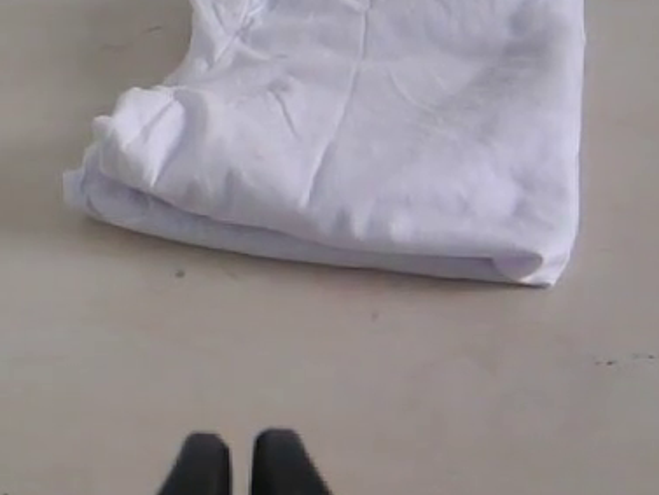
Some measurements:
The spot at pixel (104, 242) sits 16in from the camera.
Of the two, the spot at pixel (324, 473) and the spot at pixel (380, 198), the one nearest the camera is the spot at pixel (324, 473).
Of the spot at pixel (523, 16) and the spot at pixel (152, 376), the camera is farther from the spot at pixel (523, 16).
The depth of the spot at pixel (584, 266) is 14in.
